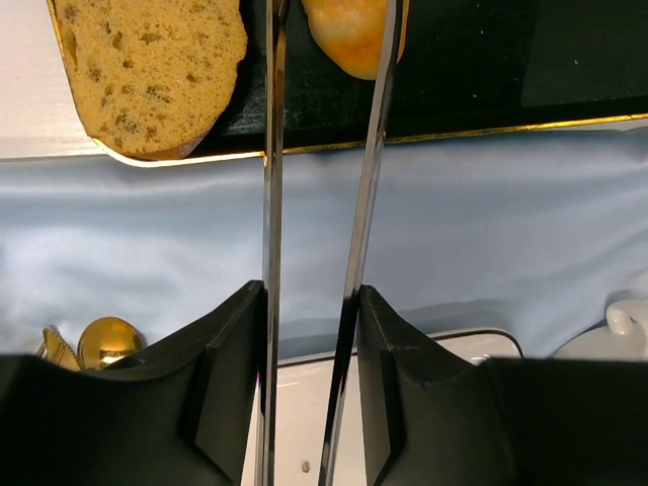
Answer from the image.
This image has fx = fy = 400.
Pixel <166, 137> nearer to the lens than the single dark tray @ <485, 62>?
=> Yep
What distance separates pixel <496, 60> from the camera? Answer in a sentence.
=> The camera is 198 mm from pixel <496, 60>.
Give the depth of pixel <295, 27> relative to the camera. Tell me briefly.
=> Depth: 188 mm.
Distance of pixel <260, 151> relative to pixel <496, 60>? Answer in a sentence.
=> It's about 126 mm.
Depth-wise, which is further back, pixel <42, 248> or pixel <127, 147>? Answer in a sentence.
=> I think pixel <42, 248>.
